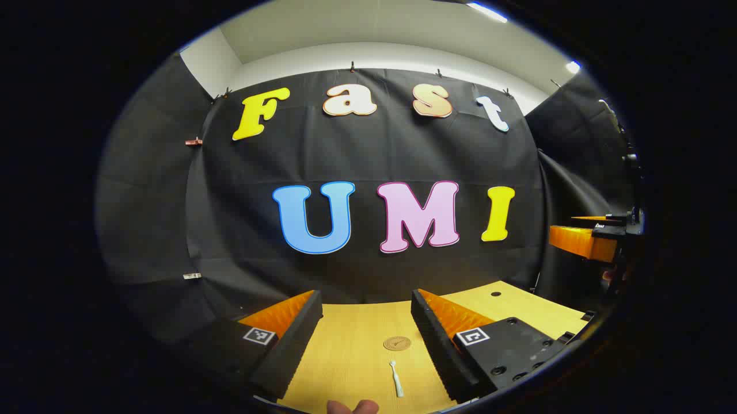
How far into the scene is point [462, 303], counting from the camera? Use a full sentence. In camera coordinates, point [462, 303] has a depth of 26.5 in.
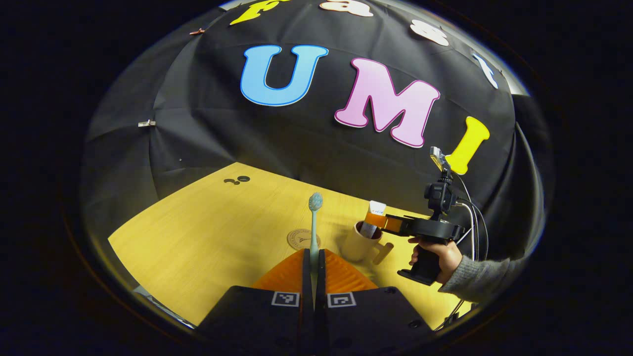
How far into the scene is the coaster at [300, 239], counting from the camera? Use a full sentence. In camera coordinates, the coaster at [300, 239] has a depth of 15.9 in.
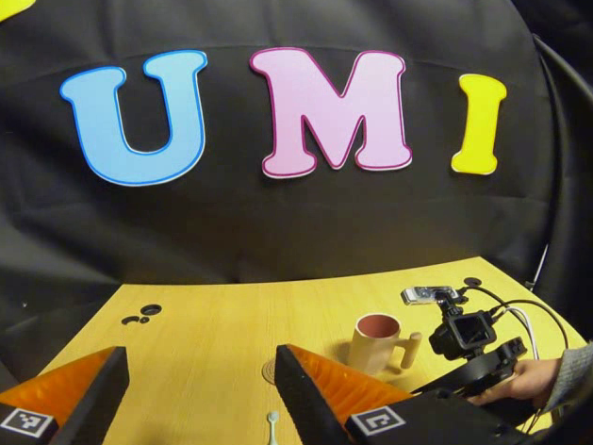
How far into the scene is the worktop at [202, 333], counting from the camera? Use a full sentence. In camera coordinates, the worktop at [202, 333] has a depth of 22.3 in.
